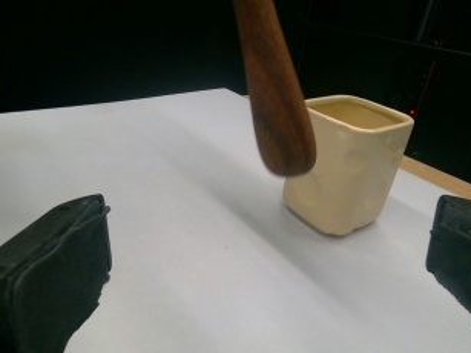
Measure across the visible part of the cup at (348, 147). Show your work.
True size ≈ 13.5 cm
Edges: (320, 231), (364, 100)
Apparent size = √((364 − 320)² + (231 − 100)²) = 138 px
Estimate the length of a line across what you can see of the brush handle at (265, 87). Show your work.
True size ≈ 2.5 cm
Edges: (249, 92), (297, 80)
Apparent size = √((297 − 249)² + (92 − 80)²) = 49 px
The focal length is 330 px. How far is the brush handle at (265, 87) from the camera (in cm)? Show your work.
Distance = focal length × true size / apparent size = 330 × 2.5 / 49 = 16.8 cm
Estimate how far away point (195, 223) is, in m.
0.315
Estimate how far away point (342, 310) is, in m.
0.242
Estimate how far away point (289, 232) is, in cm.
31.5
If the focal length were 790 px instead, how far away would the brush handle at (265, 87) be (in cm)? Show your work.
Distance = focal length × true size / apparent size = 790 × 2.5 / 49 = 40.3 cm
